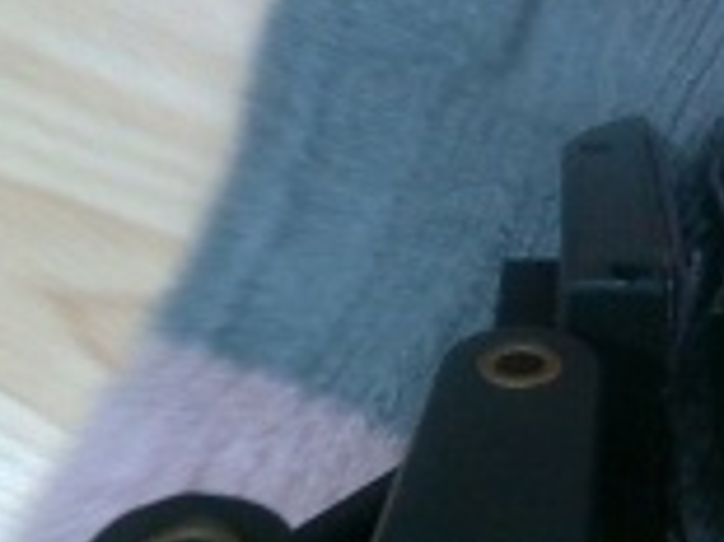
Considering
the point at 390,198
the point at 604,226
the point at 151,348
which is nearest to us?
the point at 604,226

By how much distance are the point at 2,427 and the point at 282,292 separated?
47mm

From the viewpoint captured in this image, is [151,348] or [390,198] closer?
[390,198]

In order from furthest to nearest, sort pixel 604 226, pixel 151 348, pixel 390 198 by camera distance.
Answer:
pixel 151 348 > pixel 390 198 > pixel 604 226

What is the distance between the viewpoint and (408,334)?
0.101 m

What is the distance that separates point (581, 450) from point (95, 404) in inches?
3.35

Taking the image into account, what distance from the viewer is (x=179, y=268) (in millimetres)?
137

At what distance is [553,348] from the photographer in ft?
0.241

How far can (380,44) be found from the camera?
0.111m

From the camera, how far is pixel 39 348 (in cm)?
13.9

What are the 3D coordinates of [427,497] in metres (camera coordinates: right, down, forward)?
(0.004, 0.013, 0.061)

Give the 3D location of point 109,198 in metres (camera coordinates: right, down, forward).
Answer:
(-0.032, -0.010, 0.142)

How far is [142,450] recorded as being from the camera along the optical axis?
0.124 meters

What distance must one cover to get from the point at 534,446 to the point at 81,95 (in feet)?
0.330

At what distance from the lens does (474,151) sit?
0.103 meters

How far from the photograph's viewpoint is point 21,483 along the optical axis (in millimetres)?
135

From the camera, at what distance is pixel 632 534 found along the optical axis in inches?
2.99

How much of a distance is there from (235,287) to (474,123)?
0.106 feet

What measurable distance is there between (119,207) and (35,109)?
0.062ft

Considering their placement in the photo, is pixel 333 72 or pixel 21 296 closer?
pixel 333 72

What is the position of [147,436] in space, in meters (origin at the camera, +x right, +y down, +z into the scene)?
(-0.023, 0.018, 0.126)

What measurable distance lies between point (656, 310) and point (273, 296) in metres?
0.047
